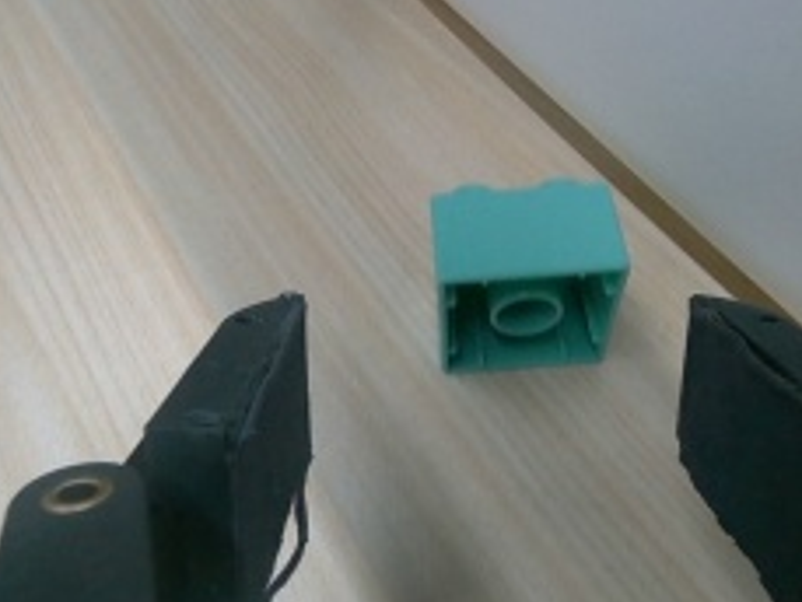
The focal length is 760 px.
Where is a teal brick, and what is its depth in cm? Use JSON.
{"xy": [527, 278], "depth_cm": 12.4}
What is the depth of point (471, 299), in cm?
14.7
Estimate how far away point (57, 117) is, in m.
0.20
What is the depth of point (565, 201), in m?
0.13
